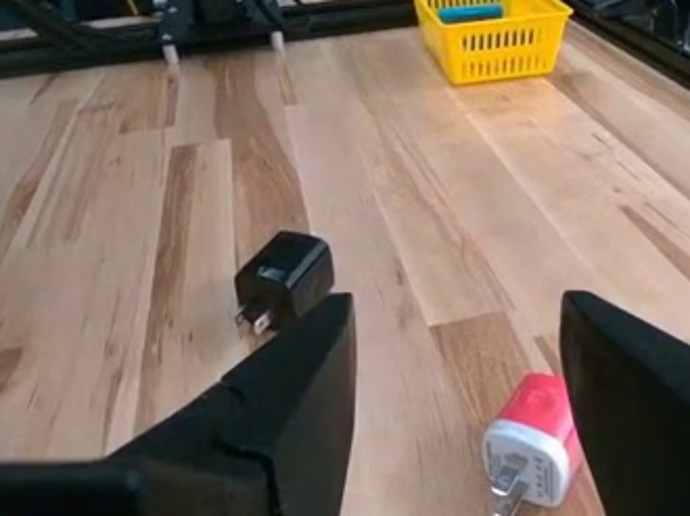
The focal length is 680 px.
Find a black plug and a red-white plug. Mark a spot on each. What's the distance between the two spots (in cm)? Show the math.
Black plug: at (283, 280), depth ≈ 30.8 cm
Red-white plug: at (530, 443), depth ≈ 22.0 cm
Difference in the image plane ≈ 10.5 cm
Depth difference = 30.8 − 22.0 = 8.8 cm
Distance = √(difference in the image plane² + depth difference²) = √(10.5² + 8.8²) = 13.7 cm
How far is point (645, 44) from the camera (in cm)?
64.2
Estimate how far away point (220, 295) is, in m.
0.36
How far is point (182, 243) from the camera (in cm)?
40.5
